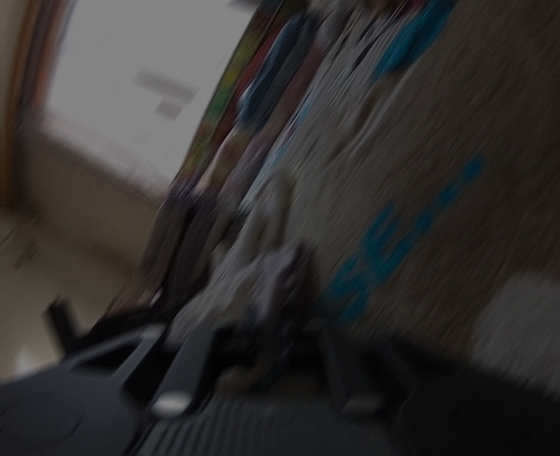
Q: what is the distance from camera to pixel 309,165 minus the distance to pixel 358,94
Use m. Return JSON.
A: {"estimate_m": 0.101}
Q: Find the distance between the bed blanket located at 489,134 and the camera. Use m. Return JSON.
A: {"estimate_m": 0.084}
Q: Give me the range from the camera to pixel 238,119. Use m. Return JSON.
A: {"estimate_m": 1.452}
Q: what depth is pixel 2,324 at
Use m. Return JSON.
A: {"estimate_m": 1.521}
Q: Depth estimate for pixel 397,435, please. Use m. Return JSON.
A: {"estimate_m": 0.047}
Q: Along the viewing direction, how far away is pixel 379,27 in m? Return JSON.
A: {"estimate_m": 0.323}
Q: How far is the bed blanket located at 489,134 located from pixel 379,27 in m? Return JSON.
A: {"estimate_m": 0.322}
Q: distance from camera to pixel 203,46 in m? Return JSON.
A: {"estimate_m": 1.693}
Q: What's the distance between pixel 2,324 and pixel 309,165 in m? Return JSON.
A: {"estimate_m": 2.329}
